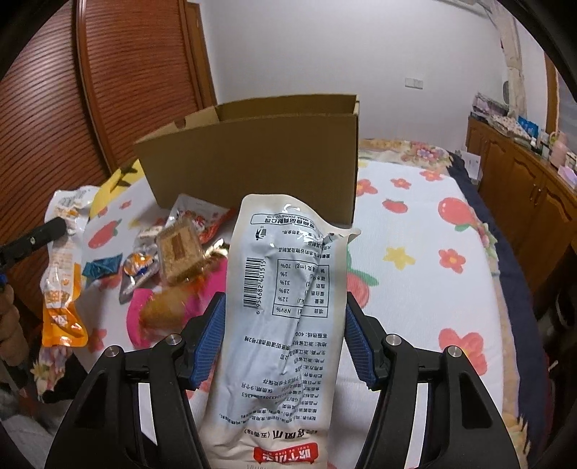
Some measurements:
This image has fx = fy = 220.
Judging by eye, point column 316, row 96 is 0.35 m from the camera.
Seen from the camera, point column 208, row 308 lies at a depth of 0.10 m.
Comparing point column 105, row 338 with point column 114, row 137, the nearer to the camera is point column 105, row 338.
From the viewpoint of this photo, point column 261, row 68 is 1.64 m away.
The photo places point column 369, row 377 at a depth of 0.06 m.
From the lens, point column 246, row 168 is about 0.23 m away.
